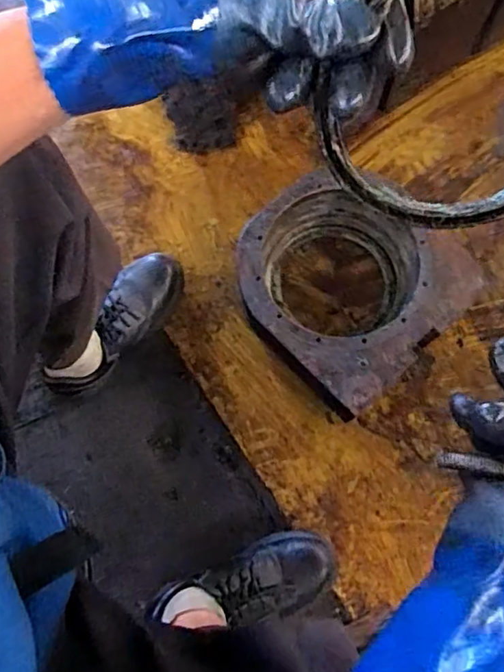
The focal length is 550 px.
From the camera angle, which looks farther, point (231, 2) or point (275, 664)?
point (275, 664)

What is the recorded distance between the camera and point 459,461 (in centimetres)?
31.2

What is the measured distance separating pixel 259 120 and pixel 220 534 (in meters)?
0.701

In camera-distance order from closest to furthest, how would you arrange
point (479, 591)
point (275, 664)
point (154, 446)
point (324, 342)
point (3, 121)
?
1. point (479, 591)
2. point (3, 121)
3. point (275, 664)
4. point (324, 342)
5. point (154, 446)

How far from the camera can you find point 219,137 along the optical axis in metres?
0.931

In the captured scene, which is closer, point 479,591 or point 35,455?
point 479,591

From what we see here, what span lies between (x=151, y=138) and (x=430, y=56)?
1.687 ft

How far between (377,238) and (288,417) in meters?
0.324

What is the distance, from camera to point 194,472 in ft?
2.745

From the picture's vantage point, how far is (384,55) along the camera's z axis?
1.024ft

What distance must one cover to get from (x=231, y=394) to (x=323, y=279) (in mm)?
247

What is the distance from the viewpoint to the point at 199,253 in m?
0.913

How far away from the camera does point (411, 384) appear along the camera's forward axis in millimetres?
856

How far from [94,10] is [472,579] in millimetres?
378

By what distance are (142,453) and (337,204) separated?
491 mm

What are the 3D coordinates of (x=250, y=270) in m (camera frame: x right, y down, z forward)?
(-0.002, -0.094, 0.771)

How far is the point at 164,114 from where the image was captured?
95.9 centimetres

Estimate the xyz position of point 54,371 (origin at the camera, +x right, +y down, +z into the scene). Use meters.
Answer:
(-0.268, 0.048, 0.739)

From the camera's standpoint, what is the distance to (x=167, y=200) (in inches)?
36.52

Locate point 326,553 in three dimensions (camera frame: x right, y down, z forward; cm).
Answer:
(10.3, 30.3, 76.7)

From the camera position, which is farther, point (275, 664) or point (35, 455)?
point (35, 455)

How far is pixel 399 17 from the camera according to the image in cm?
31.1

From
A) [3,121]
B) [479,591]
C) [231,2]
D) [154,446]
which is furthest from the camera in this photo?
[154,446]
